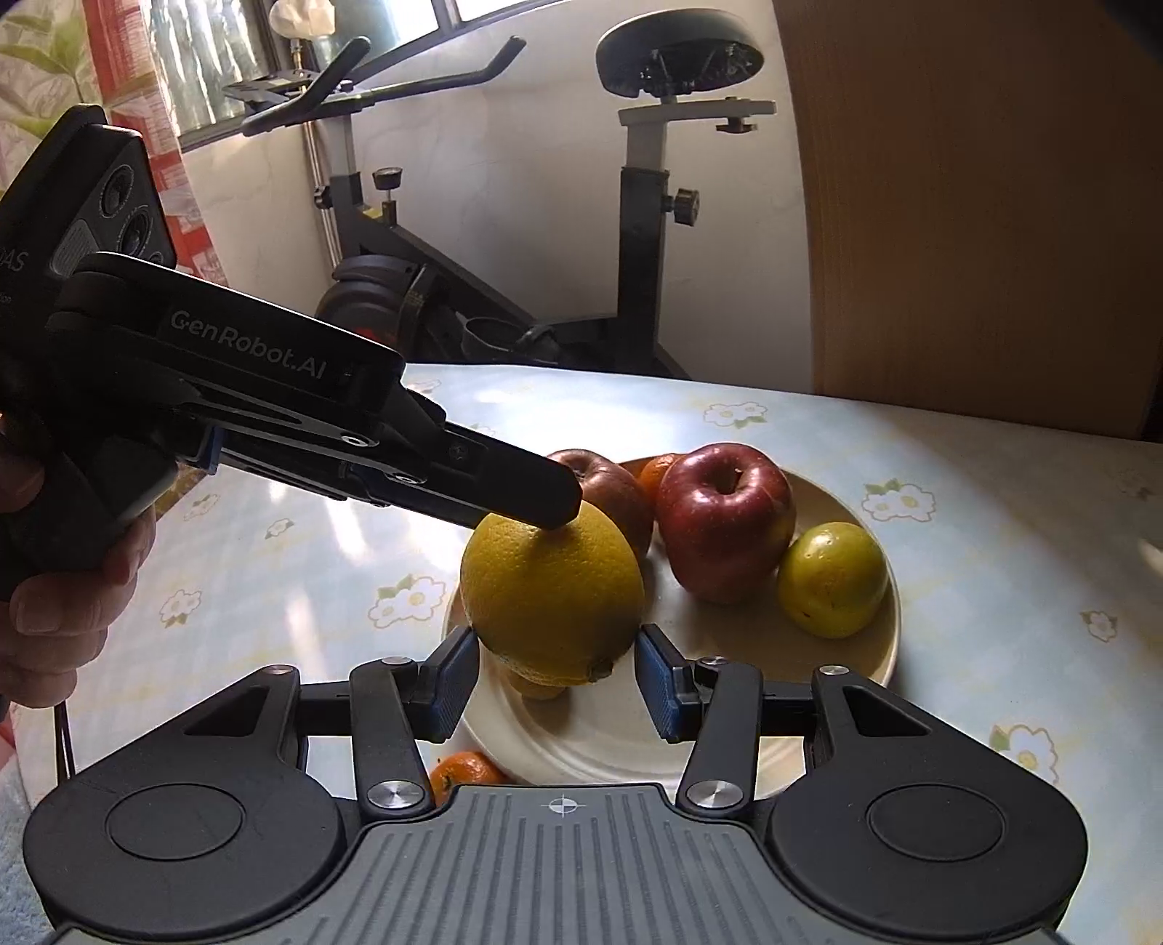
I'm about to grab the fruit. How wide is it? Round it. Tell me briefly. I'd say 0.05 metres.
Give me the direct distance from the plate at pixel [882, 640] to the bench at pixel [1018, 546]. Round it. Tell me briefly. ~0.12 metres
